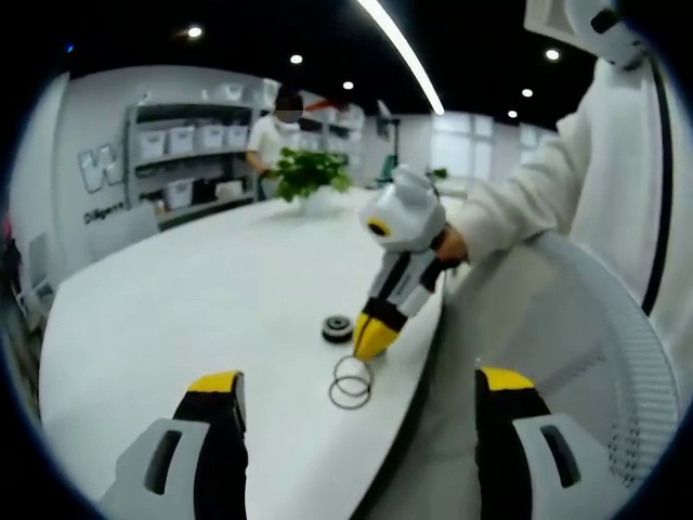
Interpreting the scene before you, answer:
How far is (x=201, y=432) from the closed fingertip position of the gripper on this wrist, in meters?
0.087

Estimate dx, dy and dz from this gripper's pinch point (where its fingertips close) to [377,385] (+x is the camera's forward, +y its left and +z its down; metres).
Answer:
(0.115, -0.021, 0.074)

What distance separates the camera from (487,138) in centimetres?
386.8

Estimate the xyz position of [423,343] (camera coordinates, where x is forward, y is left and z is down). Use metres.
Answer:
(0.289, -0.093, 0.105)

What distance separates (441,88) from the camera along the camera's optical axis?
11.362 feet

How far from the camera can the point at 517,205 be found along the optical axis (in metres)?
0.235

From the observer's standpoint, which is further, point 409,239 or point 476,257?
point 476,257

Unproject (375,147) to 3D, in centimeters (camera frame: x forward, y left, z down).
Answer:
(487.5, -46.9, -275.8)

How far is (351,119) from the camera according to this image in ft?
13.243

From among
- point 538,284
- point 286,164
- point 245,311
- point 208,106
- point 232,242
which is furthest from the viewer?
point 208,106

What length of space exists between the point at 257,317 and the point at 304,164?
711 millimetres

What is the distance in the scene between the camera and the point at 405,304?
213 mm

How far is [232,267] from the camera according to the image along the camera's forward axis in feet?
1.613

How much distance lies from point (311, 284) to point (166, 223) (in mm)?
2520

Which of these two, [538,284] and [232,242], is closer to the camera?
[538,284]

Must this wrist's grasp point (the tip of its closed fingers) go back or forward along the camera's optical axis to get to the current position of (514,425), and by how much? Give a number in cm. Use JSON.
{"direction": "back", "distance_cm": 6.7}

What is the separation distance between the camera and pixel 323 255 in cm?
56.8

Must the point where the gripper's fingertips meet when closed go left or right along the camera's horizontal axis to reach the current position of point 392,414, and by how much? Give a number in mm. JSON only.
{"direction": "right", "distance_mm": 34}

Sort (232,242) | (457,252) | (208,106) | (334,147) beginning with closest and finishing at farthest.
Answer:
(457,252), (232,242), (208,106), (334,147)

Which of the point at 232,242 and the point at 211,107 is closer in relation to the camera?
the point at 232,242

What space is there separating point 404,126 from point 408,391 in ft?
19.025

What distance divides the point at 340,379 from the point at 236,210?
47.17 inches

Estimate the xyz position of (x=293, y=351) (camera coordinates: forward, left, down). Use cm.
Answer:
(27.3, 7.8, 10.9)

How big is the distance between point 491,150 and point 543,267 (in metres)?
5.296

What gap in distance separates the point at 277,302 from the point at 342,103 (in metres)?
4.878

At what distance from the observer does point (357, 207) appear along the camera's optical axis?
1.143 meters

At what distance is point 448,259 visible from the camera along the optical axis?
0.813ft
